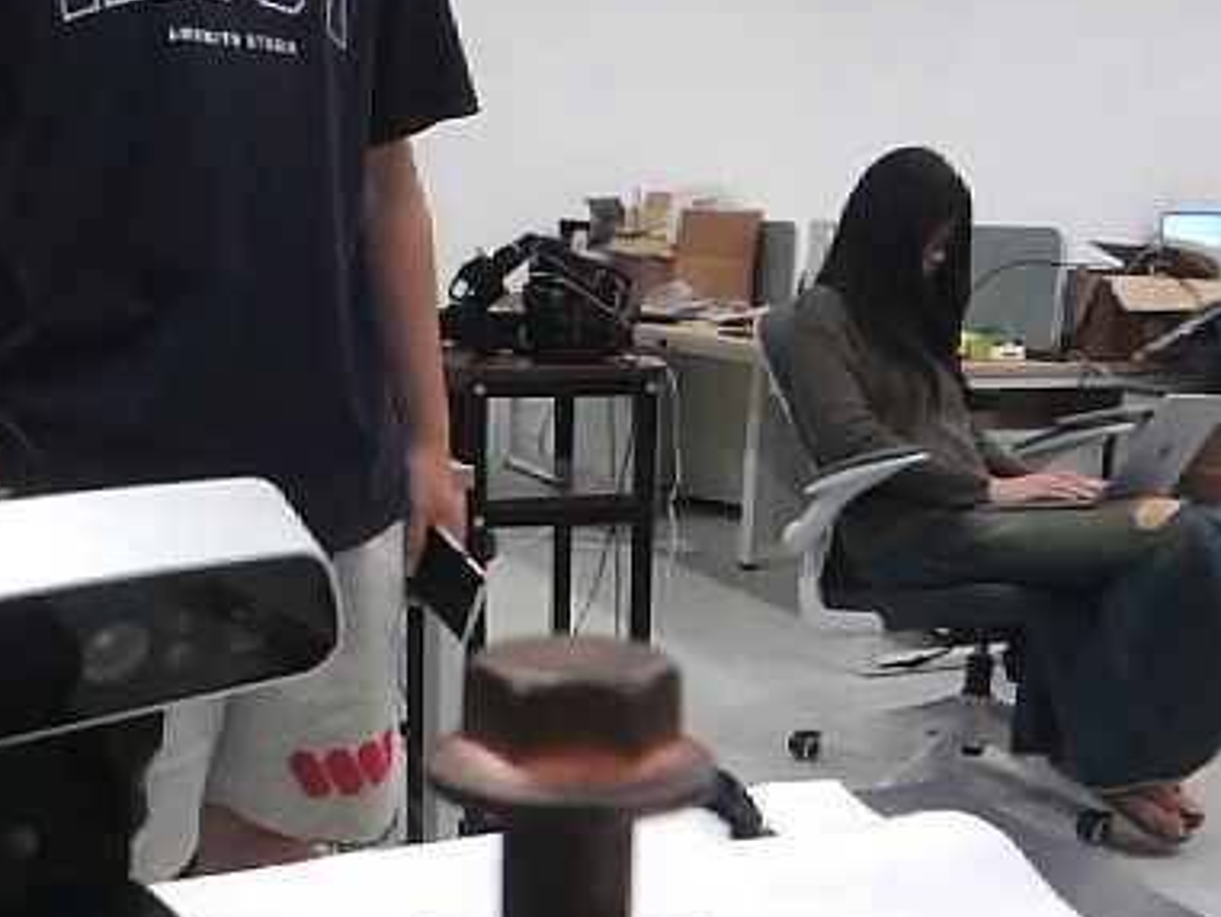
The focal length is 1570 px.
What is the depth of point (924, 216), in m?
2.859
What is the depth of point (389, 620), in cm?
139.4
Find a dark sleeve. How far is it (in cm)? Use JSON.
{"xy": [825, 376], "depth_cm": 297.9}
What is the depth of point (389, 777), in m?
1.463
